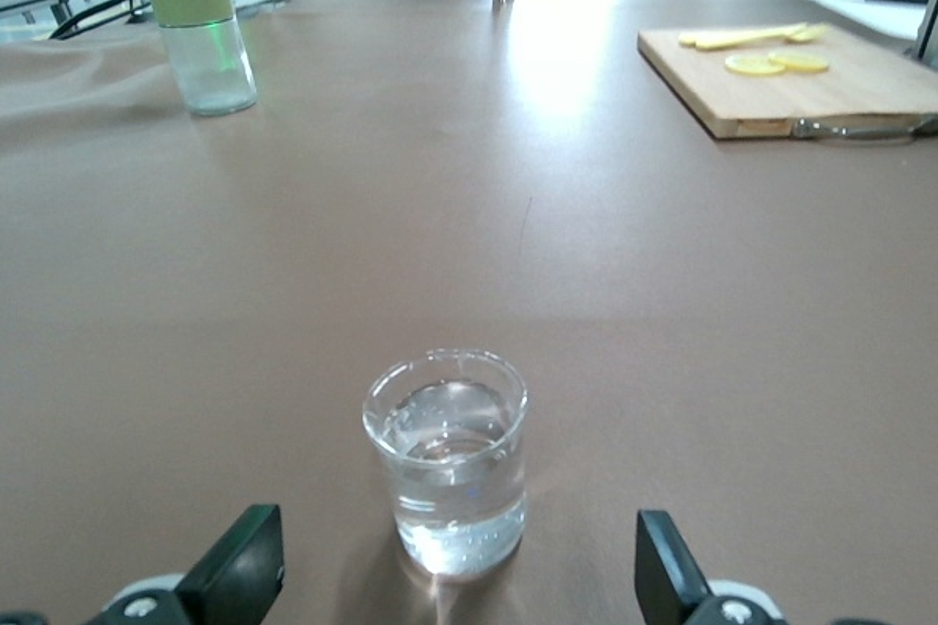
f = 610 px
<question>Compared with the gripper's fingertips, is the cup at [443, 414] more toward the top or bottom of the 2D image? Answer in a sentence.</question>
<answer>The cup at [443, 414] is closer to the top edge than the gripper's fingertips.</answer>
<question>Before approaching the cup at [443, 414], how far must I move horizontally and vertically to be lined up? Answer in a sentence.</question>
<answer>Go 0.9 cm to the left and 1.9 cm up.</answer>
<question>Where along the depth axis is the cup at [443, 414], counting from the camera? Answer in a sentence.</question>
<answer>I'd say 19.8 cm.</answer>
